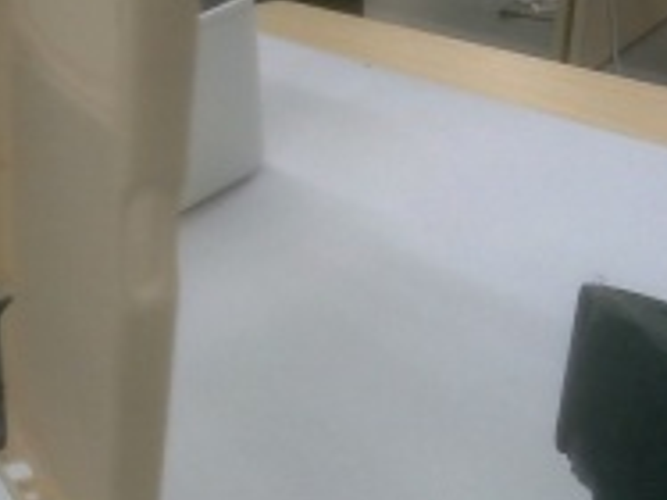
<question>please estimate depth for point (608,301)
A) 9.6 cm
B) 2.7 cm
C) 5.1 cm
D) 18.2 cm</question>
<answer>A)</answer>
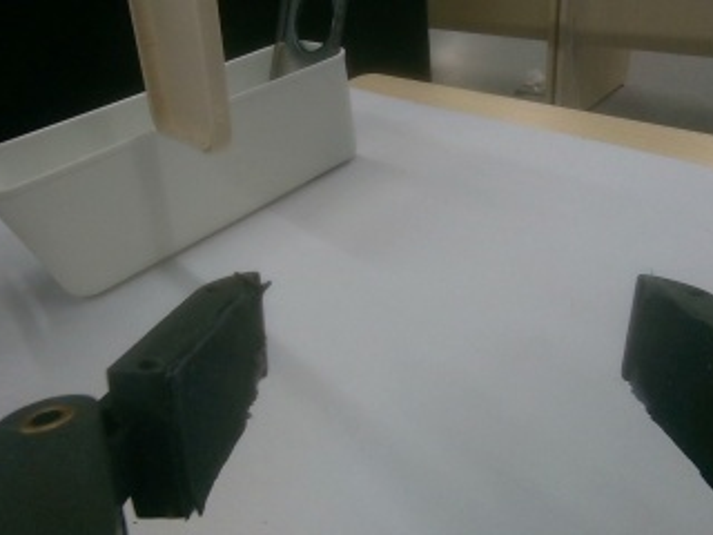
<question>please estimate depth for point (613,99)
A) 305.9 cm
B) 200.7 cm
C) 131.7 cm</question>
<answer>B)</answer>
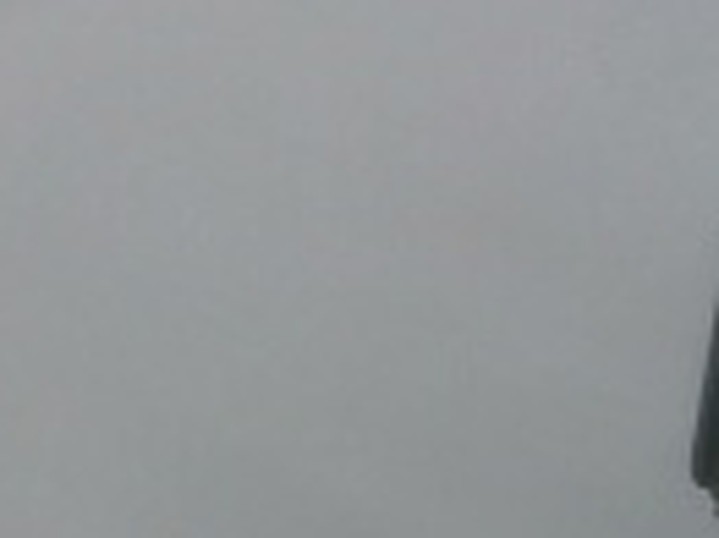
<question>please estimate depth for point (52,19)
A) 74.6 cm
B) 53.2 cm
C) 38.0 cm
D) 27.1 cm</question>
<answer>C)</answer>
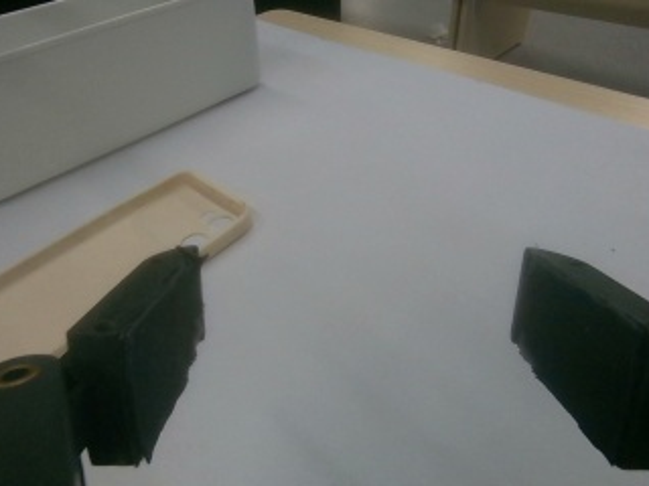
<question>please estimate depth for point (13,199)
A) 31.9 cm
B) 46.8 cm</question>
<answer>A)</answer>
